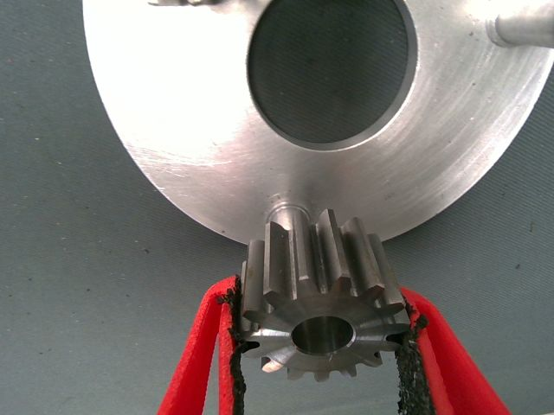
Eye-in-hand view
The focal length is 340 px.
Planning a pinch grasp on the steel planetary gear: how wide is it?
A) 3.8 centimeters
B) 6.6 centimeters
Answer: A
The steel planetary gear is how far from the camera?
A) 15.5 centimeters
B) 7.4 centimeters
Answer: B
